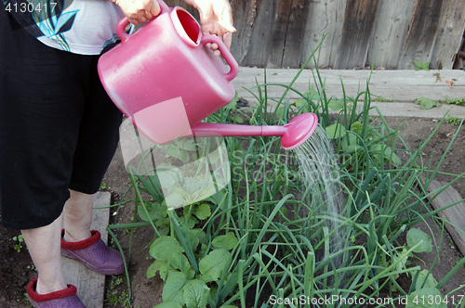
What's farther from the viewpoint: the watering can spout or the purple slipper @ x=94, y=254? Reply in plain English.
The purple slipper sits farther back.

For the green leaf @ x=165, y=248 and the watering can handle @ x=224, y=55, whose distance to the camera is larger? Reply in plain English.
The green leaf is deeper.

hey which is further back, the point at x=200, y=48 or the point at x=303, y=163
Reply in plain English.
It's the point at x=303, y=163.

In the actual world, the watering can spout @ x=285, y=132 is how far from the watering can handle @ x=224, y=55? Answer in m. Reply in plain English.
I get 0.29m.

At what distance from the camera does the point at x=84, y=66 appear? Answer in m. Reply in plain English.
That's 1.86m.

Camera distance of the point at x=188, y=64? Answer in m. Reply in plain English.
1.71m.

